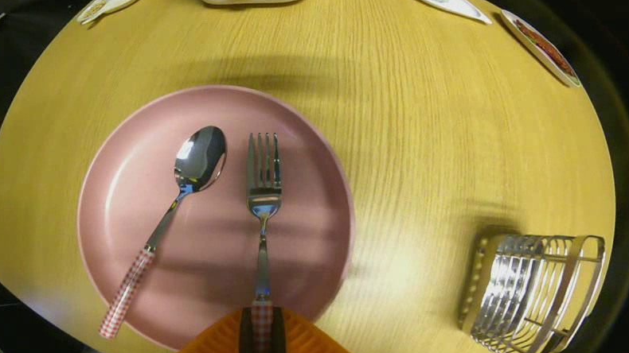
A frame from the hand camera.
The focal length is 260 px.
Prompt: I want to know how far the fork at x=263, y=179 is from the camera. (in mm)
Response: Looks like 166 mm.

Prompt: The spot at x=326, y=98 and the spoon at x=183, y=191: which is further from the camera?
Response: I think the spot at x=326, y=98.

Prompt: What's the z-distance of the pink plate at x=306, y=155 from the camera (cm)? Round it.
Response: 17 cm from the camera.

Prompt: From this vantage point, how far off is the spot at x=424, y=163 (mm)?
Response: The spot at x=424, y=163 sits about 181 mm away.

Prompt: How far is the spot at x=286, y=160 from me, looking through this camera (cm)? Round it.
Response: That's 17 cm.

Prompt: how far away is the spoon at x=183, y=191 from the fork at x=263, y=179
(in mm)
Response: The distance is about 56 mm.

